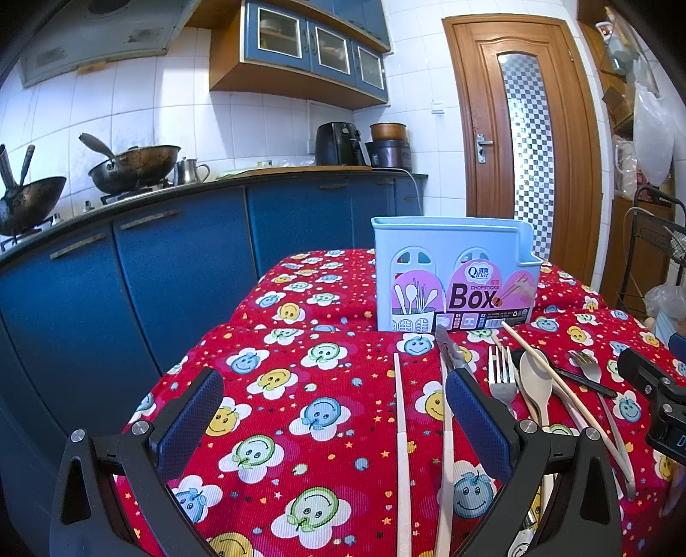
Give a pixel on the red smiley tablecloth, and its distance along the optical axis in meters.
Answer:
(300, 385), 0.199 meters

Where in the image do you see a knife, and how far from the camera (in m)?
[449,347], 0.218 m

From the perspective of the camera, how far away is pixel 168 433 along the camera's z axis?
61 millimetres

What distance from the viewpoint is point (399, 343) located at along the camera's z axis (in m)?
0.241

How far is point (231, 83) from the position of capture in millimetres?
859

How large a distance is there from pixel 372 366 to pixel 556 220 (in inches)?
60.85

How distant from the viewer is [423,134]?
138.7 centimetres

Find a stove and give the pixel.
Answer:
[136, 192]

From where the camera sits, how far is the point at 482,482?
0.337 feet

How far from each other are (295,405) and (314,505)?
0.268 feet

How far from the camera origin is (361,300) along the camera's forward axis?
334 millimetres

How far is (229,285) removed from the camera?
70.2 centimetres

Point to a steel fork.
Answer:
[503,392]

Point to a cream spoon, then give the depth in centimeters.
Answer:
(536, 381), 15.1 centimeters

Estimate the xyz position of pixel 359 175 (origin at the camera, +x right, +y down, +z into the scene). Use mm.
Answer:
(91, -491, 1025)

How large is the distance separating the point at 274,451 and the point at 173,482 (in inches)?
2.85

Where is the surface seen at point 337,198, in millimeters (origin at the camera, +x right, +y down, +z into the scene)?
(0, -361, 964)

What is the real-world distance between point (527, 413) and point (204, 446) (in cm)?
22.4

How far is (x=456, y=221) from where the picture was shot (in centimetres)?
26.8

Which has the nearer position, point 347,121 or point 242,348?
point 242,348

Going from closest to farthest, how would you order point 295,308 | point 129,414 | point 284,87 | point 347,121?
point 295,308 < point 129,414 < point 284,87 < point 347,121

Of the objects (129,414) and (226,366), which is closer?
(226,366)
